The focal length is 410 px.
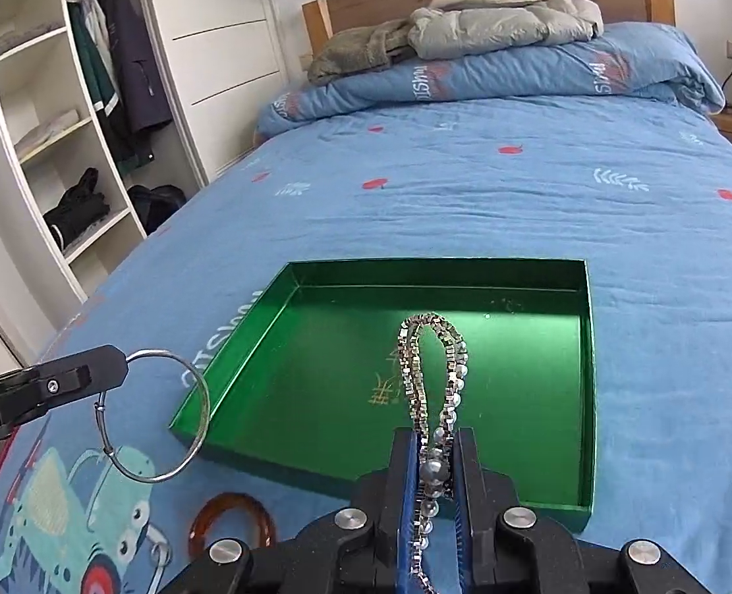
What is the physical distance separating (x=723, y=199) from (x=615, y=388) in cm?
42.7

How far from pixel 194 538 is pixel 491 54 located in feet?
4.291

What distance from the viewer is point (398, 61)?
3.875 ft

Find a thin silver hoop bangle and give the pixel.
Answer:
(161, 411)

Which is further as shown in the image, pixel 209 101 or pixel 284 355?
pixel 209 101

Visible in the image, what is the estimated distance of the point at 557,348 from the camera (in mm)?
281

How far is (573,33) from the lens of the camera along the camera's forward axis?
91.9cm

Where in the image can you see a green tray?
(588, 384)

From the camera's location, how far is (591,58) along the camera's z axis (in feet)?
2.981

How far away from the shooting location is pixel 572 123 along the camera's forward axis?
759 millimetres

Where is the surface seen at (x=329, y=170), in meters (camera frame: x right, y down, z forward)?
(-0.078, -0.253, 0.790)

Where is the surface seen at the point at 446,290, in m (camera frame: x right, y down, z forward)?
(0.074, -0.007, 0.370)

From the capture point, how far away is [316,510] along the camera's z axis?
0.236 meters

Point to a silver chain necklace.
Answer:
[434, 371]

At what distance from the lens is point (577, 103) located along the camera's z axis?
35.78 inches

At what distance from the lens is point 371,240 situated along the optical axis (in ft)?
1.640

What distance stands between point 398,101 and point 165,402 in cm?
115.6

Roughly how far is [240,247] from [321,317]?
27.6 cm

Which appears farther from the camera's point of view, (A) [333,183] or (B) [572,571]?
(A) [333,183]

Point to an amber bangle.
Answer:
[233,526]

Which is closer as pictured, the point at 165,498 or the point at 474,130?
the point at 165,498
